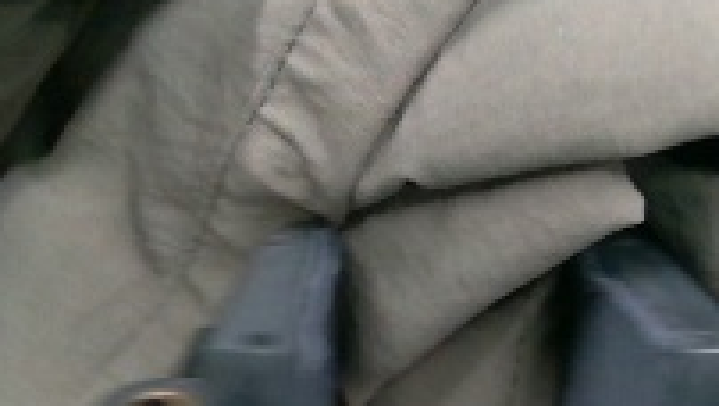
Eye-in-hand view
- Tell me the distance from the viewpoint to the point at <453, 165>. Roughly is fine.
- 9 cm
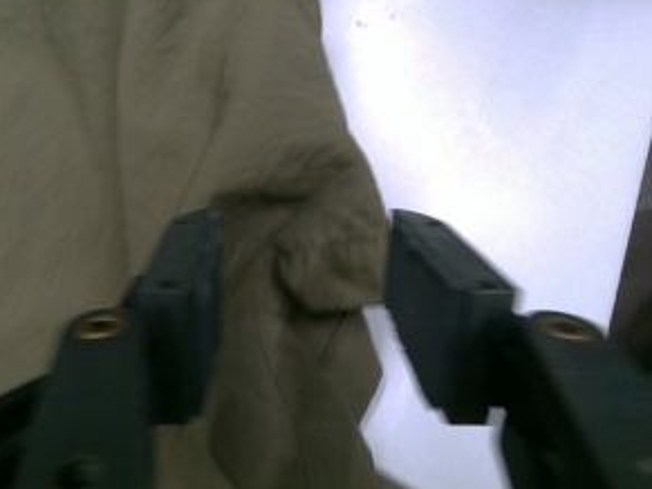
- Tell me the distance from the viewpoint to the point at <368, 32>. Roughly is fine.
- 21 cm
